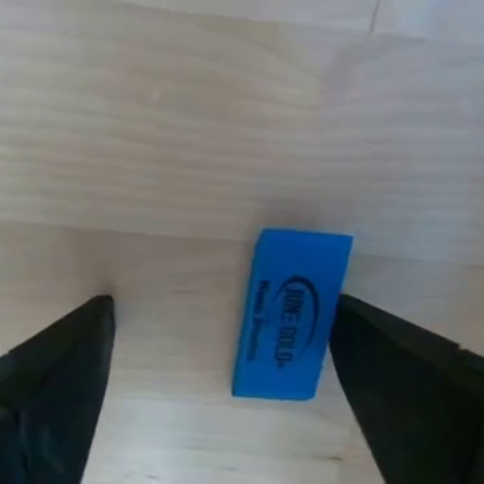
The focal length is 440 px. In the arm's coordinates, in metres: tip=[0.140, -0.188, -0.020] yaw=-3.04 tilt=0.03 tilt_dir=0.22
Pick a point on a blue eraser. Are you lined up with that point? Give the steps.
Blue eraser: at (300, 257)
Where the gripper would land: (230, 315)
Gap right in the picture ≈ 0.014 m
Gap up in the picture ≈ 0.020 m
Picture right, in the arm's axes = (cos(yaw), sin(yaw)) = (cos(-3.04), sin(-3.04)) = (-0.995, -0.101)
Picture up, in the arm's axes = (-sin(yaw), cos(yaw)) = (0.101, -0.995)
Move = gap right × picture right + gap up × picture up = 0.014 × (-0.995, -0.101) + 0.020 × (0.101, -0.995) = (-0.012, -0.021) m
Goal = tip + move = (0.140, -0.188) + (-0.012, -0.021) = (0.128, -0.209) m
Distance to move = √((-0.012)² + (-0.021)²) = 0.024 m
Lined up (within 0.02 m)? 0.024 ≥ 0.02, so no
